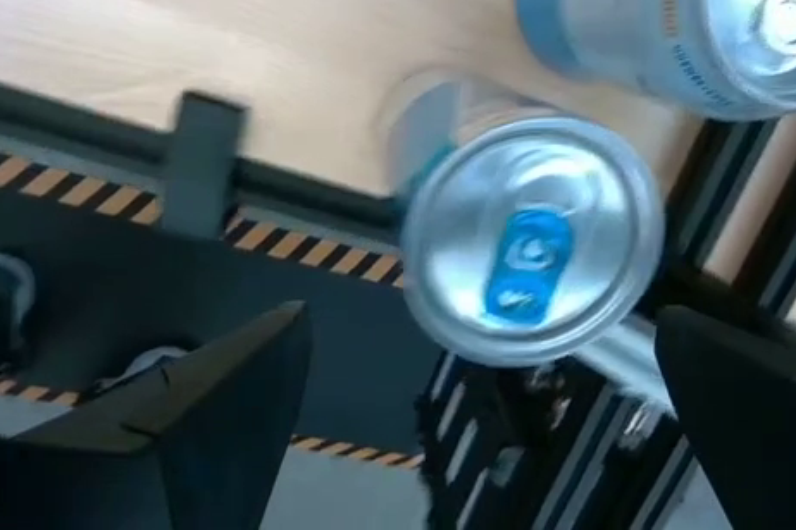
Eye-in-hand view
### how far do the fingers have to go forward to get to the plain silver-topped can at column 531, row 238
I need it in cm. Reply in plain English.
For the fingertips to be even with the plain silver-topped can at column 531, row 238, the arm must advance 0.9 centimetres.

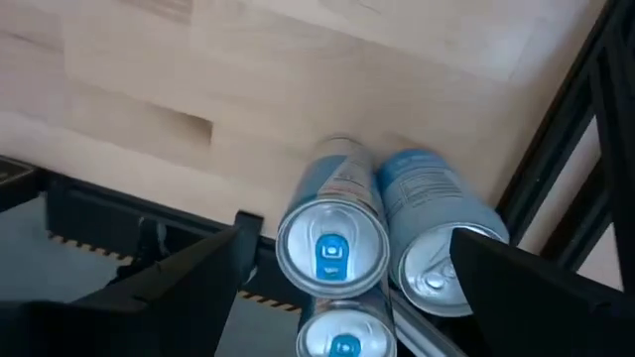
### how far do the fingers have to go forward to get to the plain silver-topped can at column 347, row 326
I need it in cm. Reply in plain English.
For the fingertips to be even with the plain silver-topped can at column 347, row 326, the arm must advance 3.1 centimetres.

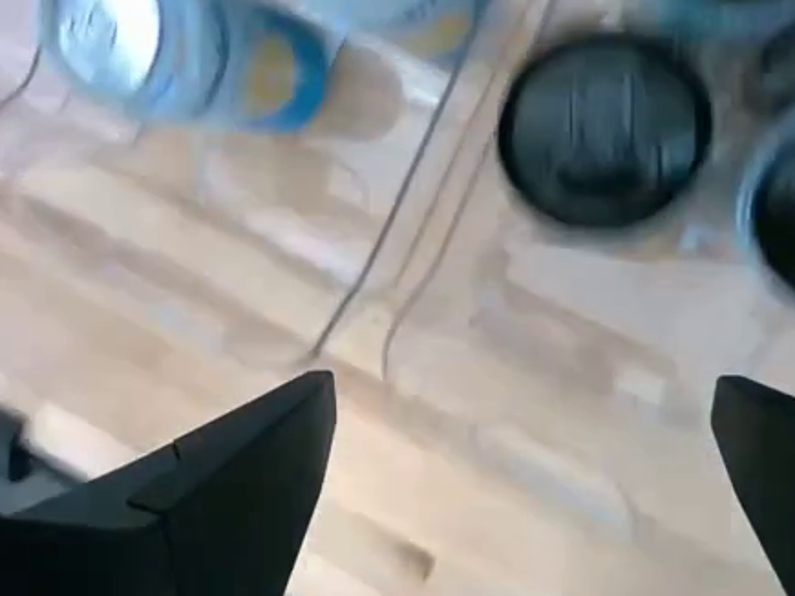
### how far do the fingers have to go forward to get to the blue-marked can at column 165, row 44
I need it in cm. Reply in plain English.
For the fingertips to be even with the blue-marked can at column 165, row 44, the arm must advance 13.1 centimetres.

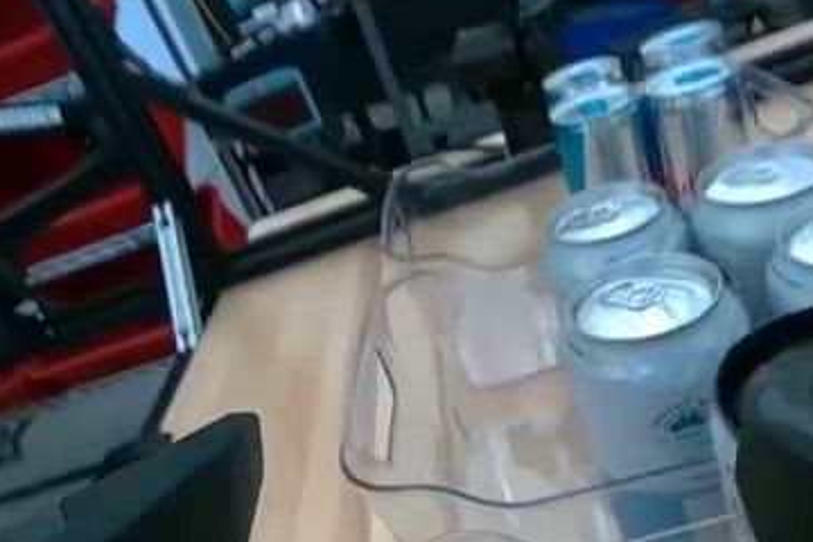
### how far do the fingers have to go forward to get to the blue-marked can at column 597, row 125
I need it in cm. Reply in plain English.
For the fingertips to be even with the blue-marked can at column 597, row 125, the arm must advance 32.5 centimetres.

